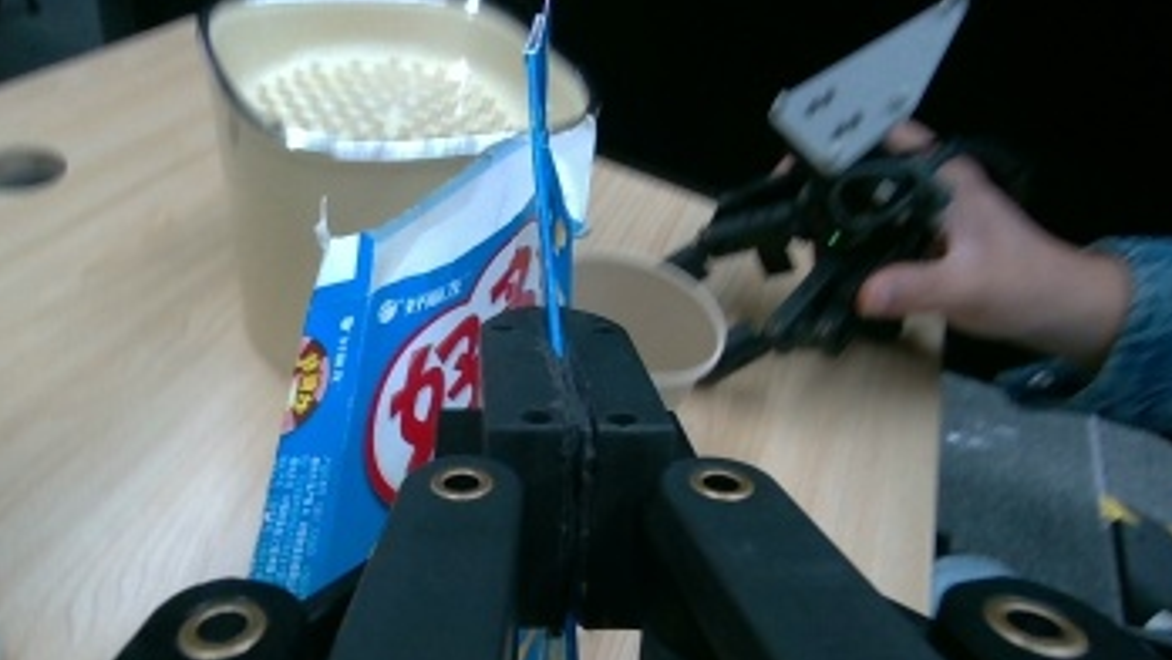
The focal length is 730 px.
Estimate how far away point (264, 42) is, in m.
0.309
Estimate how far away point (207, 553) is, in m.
0.268
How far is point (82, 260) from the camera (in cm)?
36.8
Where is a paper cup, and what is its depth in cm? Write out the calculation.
Location: (634, 291)
Endpoints: (599, 253), (706, 369)
Size in pixels = √((706 - 599)² + (369 - 253)²) = 158 px
Physical size ≈ 6.4 cm
Distance from the camera = focal length × physical size / size in pixels = 730 × 6.4 / 158 = 29.6 cm
